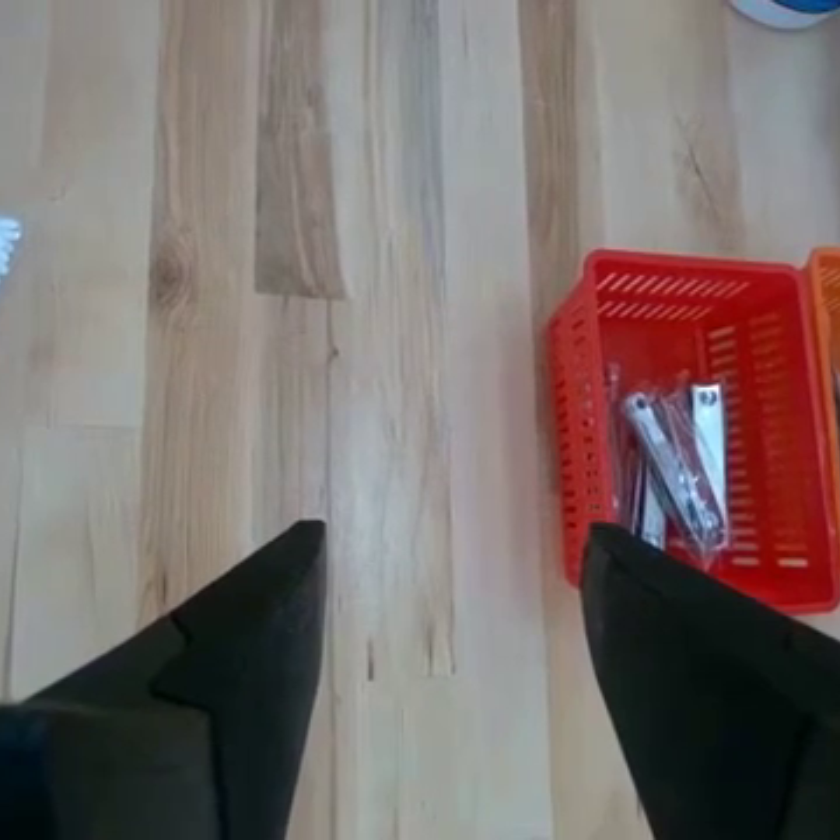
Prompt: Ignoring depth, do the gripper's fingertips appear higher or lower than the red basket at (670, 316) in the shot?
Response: lower

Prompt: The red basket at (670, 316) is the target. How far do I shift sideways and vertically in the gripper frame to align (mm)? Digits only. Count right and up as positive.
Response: +131, -25

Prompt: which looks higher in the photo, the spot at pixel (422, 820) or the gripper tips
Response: the gripper tips

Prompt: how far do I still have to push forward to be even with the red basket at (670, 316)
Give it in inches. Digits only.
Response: 10.7

